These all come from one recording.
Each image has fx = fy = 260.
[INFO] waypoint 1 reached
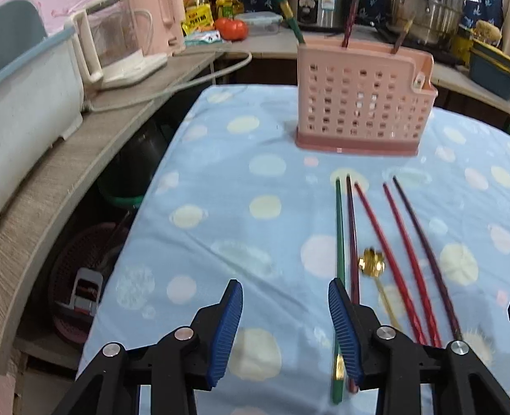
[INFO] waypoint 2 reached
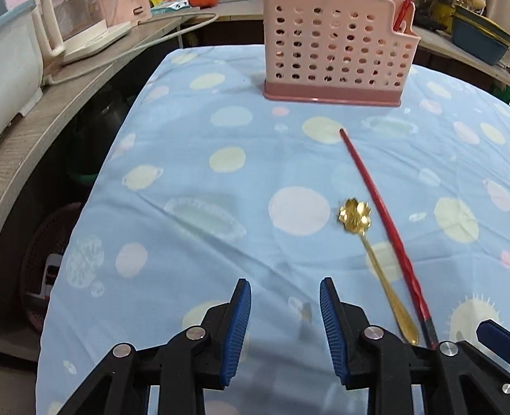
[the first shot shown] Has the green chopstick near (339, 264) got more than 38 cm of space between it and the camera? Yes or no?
no
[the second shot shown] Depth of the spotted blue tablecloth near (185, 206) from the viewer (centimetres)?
around 20.8 cm
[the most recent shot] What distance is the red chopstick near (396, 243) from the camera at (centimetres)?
around 17.2 cm
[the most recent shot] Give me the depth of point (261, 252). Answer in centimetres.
around 17.9 cm
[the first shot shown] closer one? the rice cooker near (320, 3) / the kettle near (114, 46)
the kettle
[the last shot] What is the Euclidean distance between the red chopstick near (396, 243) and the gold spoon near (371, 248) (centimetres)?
around 2.2 cm
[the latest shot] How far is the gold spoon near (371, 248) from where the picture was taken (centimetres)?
around 17.4 cm
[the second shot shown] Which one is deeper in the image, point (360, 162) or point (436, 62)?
point (436, 62)
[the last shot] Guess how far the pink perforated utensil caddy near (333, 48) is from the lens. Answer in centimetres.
around 23.0 cm
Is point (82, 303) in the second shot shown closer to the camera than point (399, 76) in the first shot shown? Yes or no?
yes
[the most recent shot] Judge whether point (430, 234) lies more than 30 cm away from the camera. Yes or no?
no
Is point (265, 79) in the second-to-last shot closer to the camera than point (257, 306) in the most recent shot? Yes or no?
no
